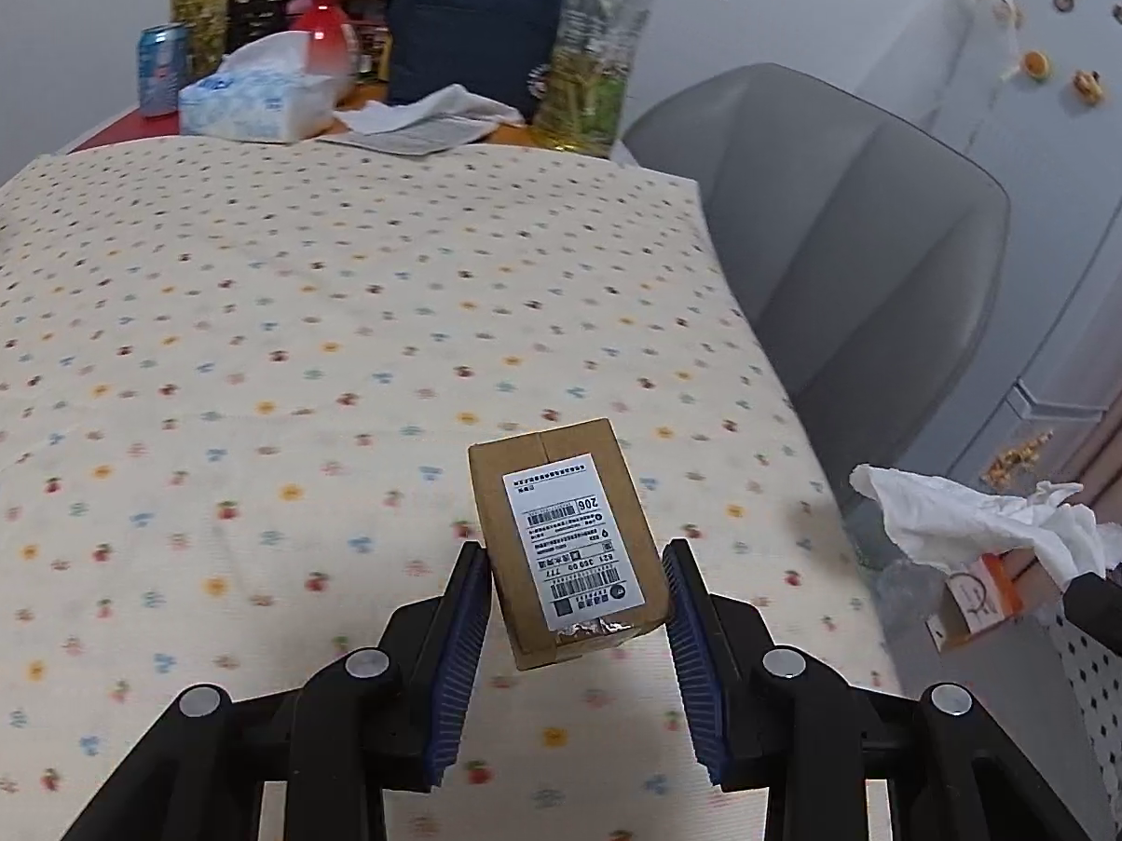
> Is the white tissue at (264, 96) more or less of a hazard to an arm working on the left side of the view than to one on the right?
More.
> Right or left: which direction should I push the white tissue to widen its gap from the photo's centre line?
Left.
